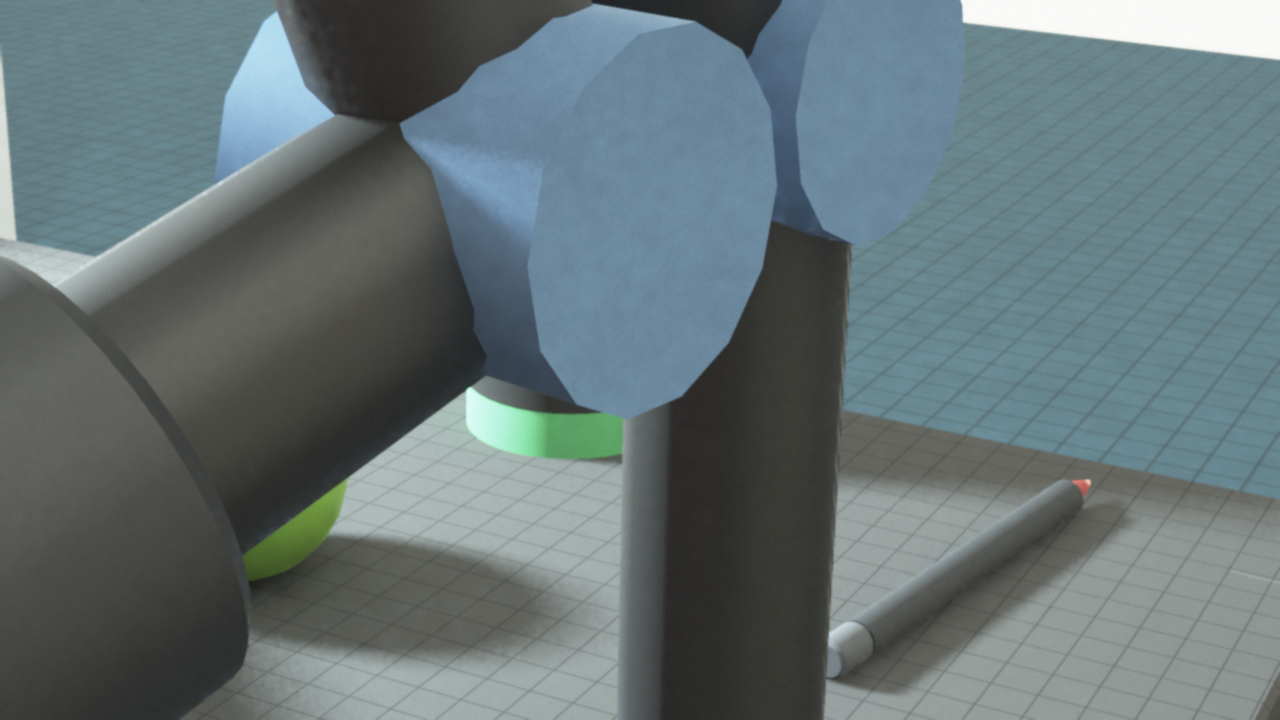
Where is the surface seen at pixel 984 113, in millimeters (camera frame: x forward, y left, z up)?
(4267, -686, 491)

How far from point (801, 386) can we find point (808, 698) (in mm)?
65

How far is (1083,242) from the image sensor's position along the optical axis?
11.305 feet

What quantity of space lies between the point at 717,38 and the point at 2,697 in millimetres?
124

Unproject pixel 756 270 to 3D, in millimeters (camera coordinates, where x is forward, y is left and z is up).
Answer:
(301, -16, 13)

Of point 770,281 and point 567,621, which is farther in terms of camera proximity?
point 567,621

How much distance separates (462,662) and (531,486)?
11.3 centimetres

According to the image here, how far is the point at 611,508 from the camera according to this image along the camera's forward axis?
24.94 inches

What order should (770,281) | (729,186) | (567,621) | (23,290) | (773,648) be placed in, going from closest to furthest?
(23,290) → (729,186) → (770,281) → (773,648) → (567,621)

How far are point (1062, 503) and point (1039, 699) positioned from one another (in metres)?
0.10

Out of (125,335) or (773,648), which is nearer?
(125,335)

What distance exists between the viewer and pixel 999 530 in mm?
600

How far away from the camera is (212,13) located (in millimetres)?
5035

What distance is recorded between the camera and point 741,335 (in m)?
0.37

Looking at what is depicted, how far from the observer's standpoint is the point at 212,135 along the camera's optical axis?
155.96 inches

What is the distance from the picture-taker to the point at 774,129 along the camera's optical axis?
34.4 centimetres

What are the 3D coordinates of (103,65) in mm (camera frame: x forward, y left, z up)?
(4490, 1125, 617)

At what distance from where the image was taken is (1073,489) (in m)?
0.63

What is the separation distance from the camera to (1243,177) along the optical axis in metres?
3.85

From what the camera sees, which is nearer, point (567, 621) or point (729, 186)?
point (729, 186)

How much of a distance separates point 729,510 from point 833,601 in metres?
0.20

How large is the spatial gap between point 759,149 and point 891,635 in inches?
10.96

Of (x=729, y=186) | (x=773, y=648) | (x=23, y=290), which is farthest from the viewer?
(x=773, y=648)
